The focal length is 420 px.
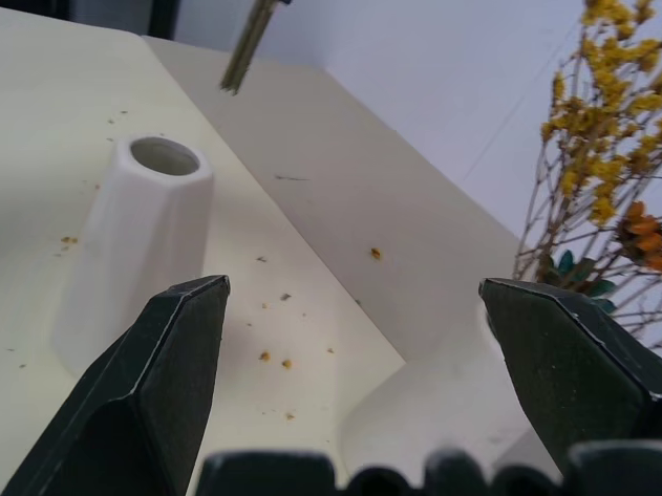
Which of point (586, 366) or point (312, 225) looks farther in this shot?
point (312, 225)

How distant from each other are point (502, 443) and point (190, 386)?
19.7cm

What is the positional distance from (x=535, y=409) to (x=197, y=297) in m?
0.071

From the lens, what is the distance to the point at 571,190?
202 millimetres

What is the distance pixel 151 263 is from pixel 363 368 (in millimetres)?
211

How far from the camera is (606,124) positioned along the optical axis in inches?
7.63

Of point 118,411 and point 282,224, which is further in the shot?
point 282,224

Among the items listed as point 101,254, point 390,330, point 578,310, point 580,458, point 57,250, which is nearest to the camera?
point 580,458

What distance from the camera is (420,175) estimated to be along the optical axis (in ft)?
2.439

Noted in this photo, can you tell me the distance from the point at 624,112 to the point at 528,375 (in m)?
0.164

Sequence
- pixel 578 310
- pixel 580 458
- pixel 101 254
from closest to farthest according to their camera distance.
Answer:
pixel 580 458 → pixel 578 310 → pixel 101 254

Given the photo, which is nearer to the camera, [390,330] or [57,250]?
[57,250]

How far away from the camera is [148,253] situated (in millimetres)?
186

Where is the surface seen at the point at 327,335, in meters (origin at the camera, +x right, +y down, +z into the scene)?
(-0.003, 0.074, 0.354)

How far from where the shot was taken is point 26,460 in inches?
2.05

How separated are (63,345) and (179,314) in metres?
0.205

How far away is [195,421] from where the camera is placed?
0.076m

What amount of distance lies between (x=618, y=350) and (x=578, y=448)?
19mm

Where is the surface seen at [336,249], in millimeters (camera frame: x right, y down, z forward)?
(6, 1, 456)

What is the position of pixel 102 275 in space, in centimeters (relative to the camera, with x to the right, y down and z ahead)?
(-11.0, 1.3, 19.7)

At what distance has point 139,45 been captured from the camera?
0.617 m

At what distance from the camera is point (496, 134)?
65.5 cm

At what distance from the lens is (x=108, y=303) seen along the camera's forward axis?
20.3 centimetres
